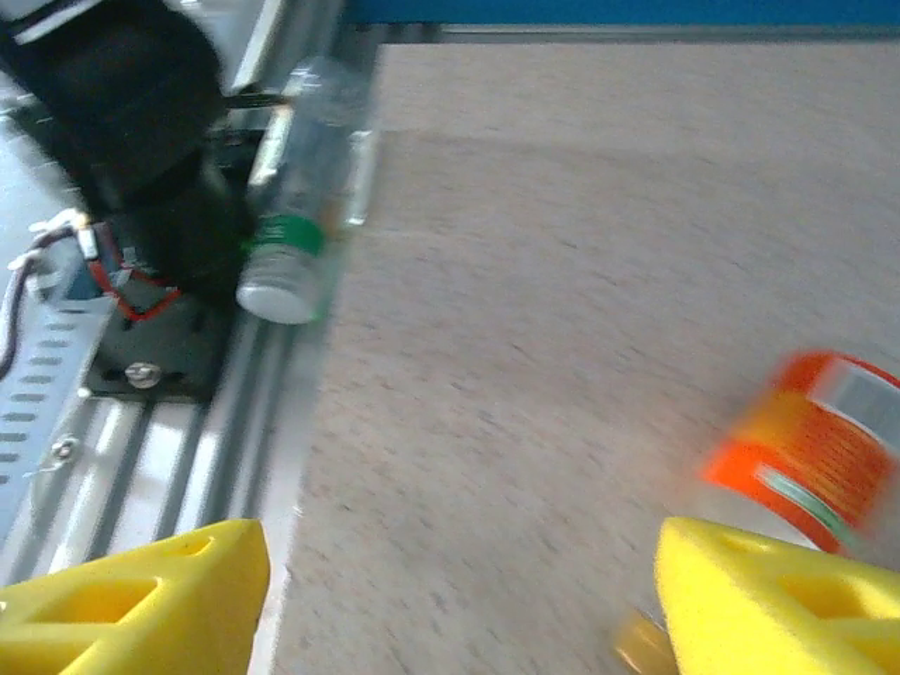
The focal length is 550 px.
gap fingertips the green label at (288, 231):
24.3 cm
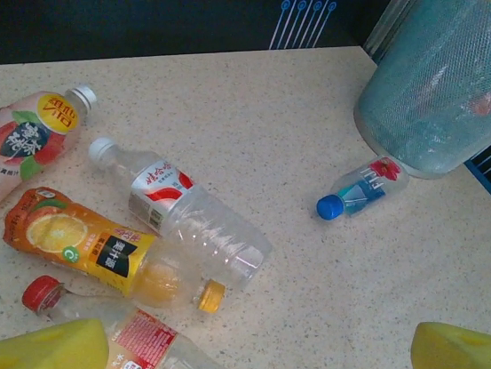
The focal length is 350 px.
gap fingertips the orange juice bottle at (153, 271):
23.2 cm
